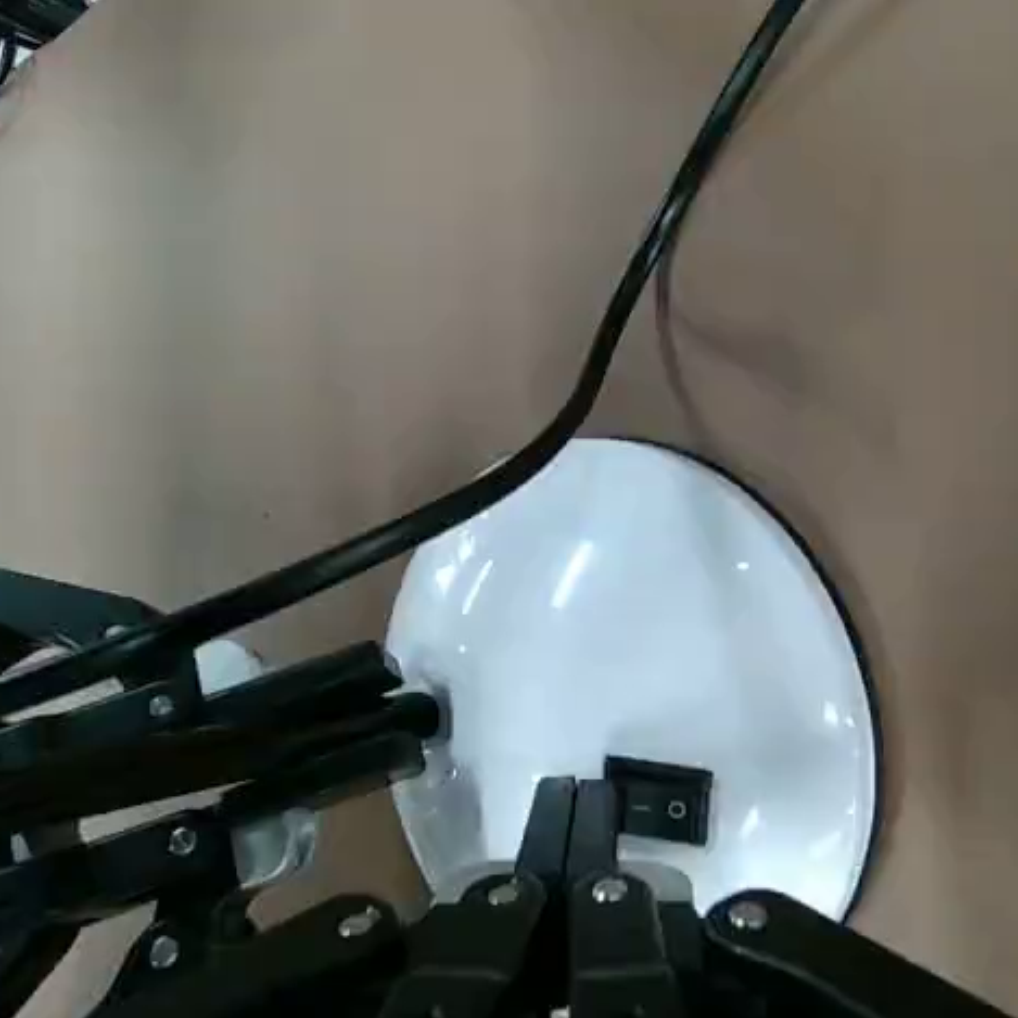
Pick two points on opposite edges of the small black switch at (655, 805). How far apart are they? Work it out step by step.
Real span ≈ 1.5 cm
Opposite edges: (651, 837), (661, 764)
Apparent span = √((661 − 651)² + (837 − 764)²) = 74 px
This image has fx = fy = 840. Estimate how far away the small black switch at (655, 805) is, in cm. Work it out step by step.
Depth = focal length × real span / apparent span = 840 × 1.5 / 74 = 17.0 cm
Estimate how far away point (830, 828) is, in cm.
16.3
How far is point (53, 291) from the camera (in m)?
0.391
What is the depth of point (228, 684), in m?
0.187
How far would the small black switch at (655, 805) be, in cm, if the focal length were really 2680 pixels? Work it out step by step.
Depth = focal length × real span / apparent span = 2680 × 1.5 / 74 = 54.3 cm
